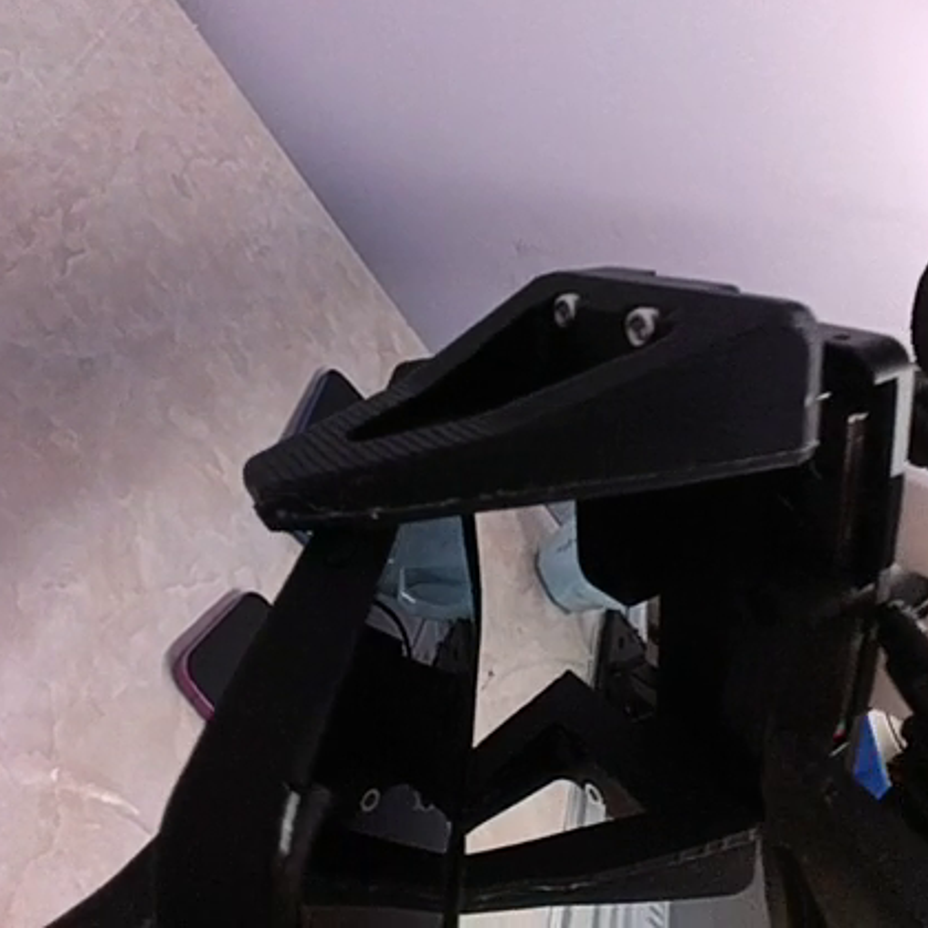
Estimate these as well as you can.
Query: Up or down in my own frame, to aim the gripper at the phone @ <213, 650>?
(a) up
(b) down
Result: b
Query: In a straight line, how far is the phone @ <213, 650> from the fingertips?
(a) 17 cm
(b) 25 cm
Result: b
